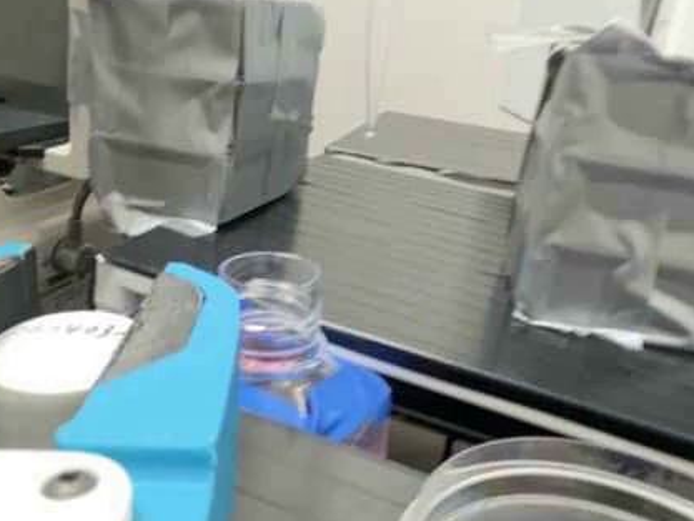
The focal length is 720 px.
[request] Which is nearer in depth, pixel x=428, y=380 or pixel x=85, y=67?
[reply] That would be pixel x=428, y=380.
[request] What's the camera depth reading for the bottle at x=333, y=400, in m?
[reply] That's 0.238m.
[request] Give me the depth of pixel x=538, y=430. Report lengths in m.
[reply] 0.261m, roughly.
[request] Compared to pixel x=210, y=168, how much farther from the lens is pixel x=460, y=182, in m?
[reply] Around 0.199m deeper.
